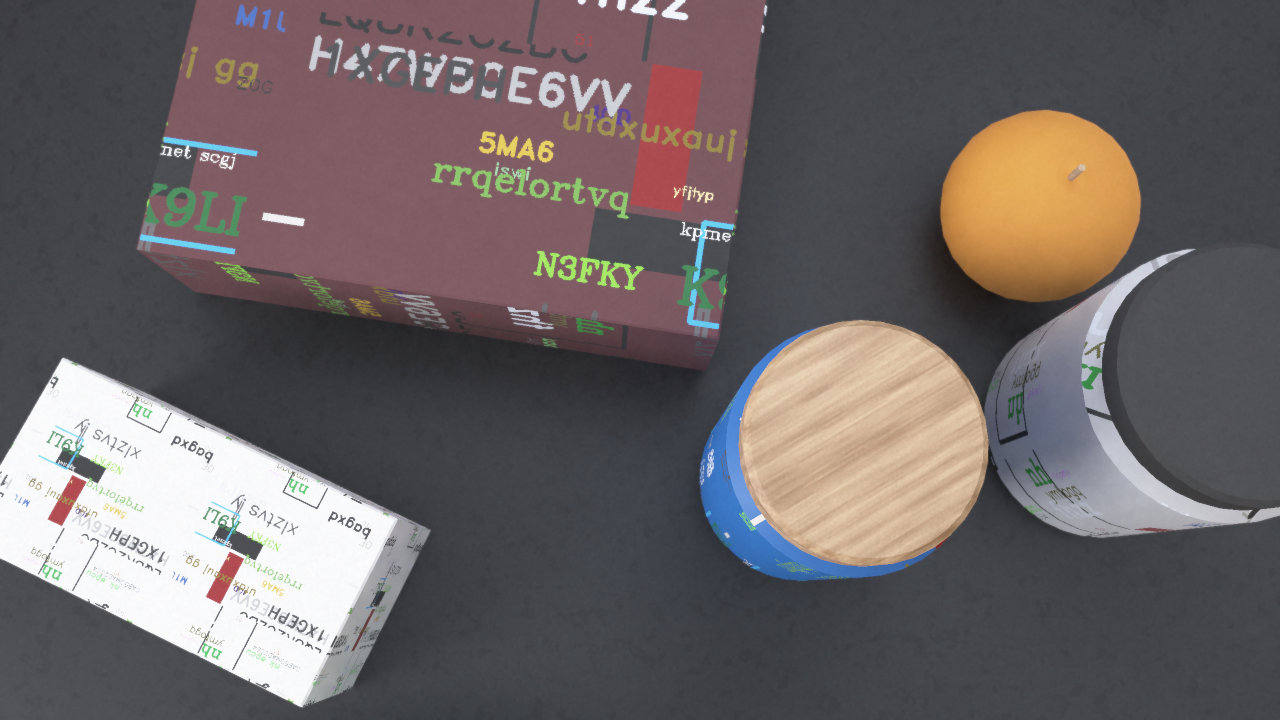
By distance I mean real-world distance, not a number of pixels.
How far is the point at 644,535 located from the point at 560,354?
0.256 ft

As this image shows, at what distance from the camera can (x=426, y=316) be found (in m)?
0.45

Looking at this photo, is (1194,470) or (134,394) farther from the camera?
(134,394)

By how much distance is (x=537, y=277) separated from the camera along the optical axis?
414 mm

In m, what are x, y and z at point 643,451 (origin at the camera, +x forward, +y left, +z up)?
(0.465, -0.001, -0.036)

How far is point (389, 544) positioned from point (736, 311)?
168mm

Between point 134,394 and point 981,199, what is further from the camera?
point 981,199

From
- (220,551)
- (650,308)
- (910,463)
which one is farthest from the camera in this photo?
(650,308)

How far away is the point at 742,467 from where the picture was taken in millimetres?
342

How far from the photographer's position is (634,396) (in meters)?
0.47

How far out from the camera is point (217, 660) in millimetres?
375

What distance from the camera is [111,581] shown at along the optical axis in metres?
0.38

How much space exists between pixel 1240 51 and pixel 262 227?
402mm

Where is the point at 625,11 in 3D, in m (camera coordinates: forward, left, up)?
(0.433, 0.005, 0.126)

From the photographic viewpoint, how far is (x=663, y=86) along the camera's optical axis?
1.405ft

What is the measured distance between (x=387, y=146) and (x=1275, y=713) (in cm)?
39.1

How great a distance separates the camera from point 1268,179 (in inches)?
19.39

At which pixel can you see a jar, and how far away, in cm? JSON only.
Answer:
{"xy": [845, 454], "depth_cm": 33.3}
